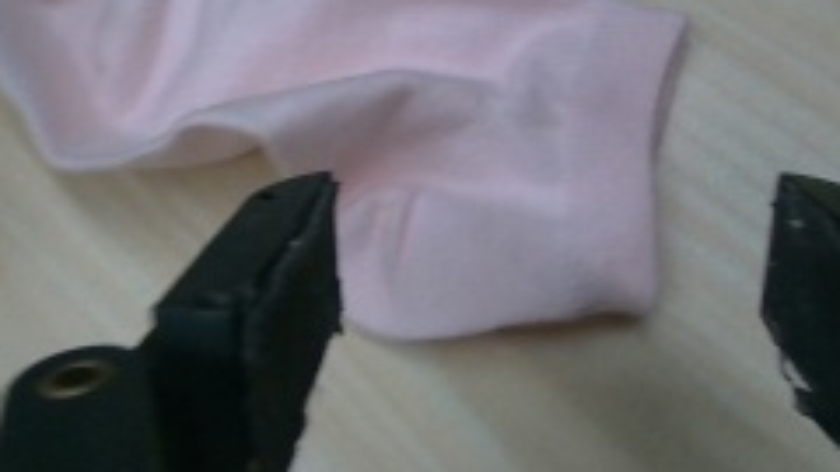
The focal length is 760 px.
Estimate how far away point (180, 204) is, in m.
0.174
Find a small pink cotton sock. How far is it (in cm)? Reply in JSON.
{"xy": [194, 47], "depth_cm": 17.9}
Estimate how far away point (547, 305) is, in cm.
14.6
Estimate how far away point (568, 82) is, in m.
0.161
